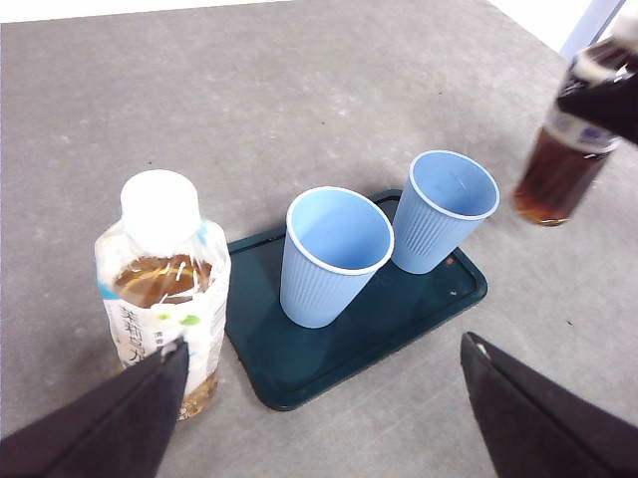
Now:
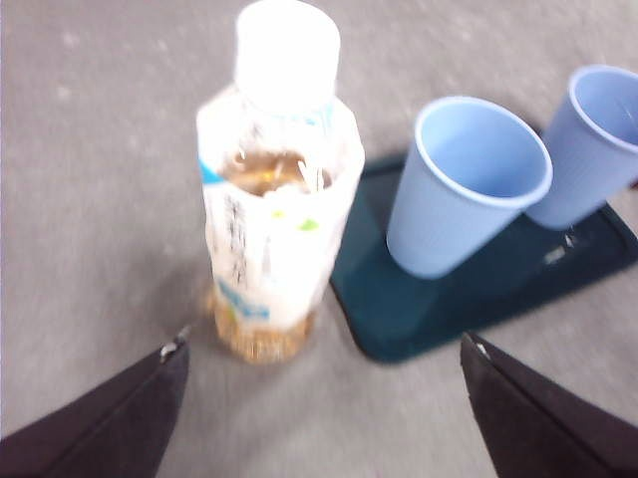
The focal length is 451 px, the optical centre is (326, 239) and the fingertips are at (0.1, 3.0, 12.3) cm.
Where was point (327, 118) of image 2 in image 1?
[199, 236]
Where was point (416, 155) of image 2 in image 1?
[289, 239]
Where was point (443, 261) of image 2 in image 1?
[325, 317]
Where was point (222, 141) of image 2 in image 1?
[115, 267]
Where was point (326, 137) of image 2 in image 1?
[199, 252]
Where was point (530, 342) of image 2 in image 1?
[402, 371]
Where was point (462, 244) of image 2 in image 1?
[338, 303]
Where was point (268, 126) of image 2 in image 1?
[150, 254]
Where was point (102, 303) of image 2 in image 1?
[18, 388]
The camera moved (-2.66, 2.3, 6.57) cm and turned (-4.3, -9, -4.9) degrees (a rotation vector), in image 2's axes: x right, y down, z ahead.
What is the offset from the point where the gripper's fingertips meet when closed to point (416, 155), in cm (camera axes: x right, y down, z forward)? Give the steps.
Same point in image 1: (289, 239)
Lens distortion: small
With the camera's turn undone = (289, 239) rotated by (4.3, 9, 4.9) degrees = (362, 205)
Shift in x = 362 − 416 = -54 px
Pixels from centre = 362 − 326 = 36 px
Depth = (focal length × move right − pixels from centre × move ahead) / shift = (451 × (-2.66) − 36 × 6.57) / (-54) = (-1199.66 − 236.52) / (-54) = -1436.18 / (-54) = 26.6 cm
Right of the camera = (x − centre x) × depth / focal length = (416 − 326) × 26.6 / 451 = 5.3 cm
Down from the camera = (y − centre y) × depth / focal length = (155 − 239) × 26.6 / 451 = -5.0 cm
Offset = (right, down, depth) − fingertips = (5.3, -5.0, 26.6) − (0.1, 3.0, 12.3) = (5.2, -8.0, 14.3) cm
Between the fingers? no
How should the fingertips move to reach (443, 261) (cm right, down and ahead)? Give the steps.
Same point in image 1: (325, 317)
Lens distortion: small
With the camera's turn undone = (325, 317) rotated by (4.3, 9, 4.9) degrees = (391, 286)
Shift in x = 391 − 443 = -52 px
Pixels from centre = 391 − 326 = 65 px
Depth = (focal length × move right − pixels from centre × move ahead) / shift = (451 × (-2.66) − 65 × 6.57) / (-52) = (-1199.66 − 427.05) / (-52) = -1626.71 / (-52) = 31.3 cm
Right of the camera = (x − centre x) × depth / focal length = (443 − 326) × 31.3 / 451 = 8.1 cm
Down from the camera = (y − centre y) × depth / focal length = (261 − 239) × 31.3 / 451 = 1.5 cm
Offset = (right, down, depth) − fingertips = (8.1, 1.5, 31.3) − (0.1, 3.0, 12.3) = (8.0, -1.5, 19.0) cm
Between the fingers? no
